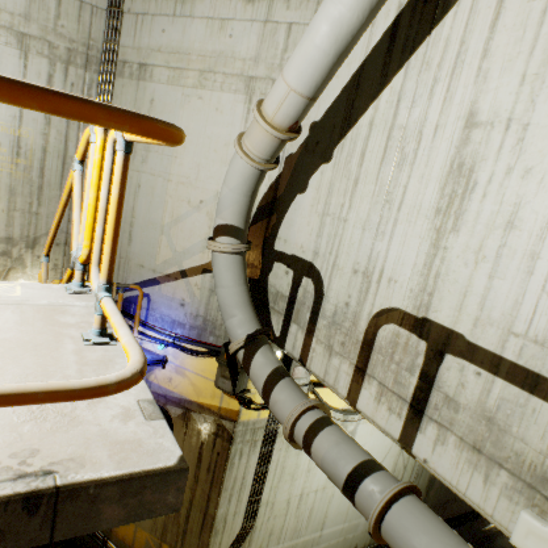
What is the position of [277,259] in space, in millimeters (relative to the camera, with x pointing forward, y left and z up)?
(6670, -59, 229)

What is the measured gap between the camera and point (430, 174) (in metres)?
4.43

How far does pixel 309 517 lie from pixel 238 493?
2.39m

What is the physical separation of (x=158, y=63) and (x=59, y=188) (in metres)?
3.03

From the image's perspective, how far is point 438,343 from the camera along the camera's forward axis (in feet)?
13.8

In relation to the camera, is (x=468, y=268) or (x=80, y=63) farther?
(x=80, y=63)

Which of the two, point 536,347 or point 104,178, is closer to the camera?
point 104,178

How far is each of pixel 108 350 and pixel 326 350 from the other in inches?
137

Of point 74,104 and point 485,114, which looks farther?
point 485,114

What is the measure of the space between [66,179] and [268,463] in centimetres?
684

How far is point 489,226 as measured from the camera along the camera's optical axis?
12.7 ft

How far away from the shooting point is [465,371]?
13.0ft

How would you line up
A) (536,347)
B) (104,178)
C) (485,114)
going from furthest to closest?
1. (485,114)
2. (536,347)
3. (104,178)

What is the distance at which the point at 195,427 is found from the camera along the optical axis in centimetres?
797

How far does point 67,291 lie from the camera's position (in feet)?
11.1

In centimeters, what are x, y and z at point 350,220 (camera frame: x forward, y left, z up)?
(537, -96, 68)

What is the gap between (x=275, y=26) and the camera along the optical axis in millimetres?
6537

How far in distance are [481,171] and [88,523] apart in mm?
4031

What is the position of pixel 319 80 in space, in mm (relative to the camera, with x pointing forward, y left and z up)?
(4440, -480, 2028)

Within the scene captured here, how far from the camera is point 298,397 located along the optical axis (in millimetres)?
5344

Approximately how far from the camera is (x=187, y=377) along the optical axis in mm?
7914

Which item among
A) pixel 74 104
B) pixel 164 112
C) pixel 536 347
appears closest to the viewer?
pixel 74 104

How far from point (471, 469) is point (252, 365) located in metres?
2.86
